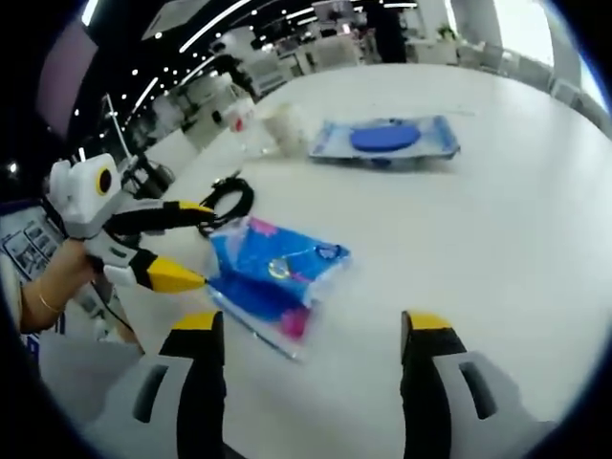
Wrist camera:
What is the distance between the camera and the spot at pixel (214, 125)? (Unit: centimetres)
401.5

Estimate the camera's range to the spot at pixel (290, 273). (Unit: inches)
6.3

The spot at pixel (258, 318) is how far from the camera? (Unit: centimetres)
16.3

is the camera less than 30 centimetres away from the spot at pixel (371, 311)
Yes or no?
Yes.

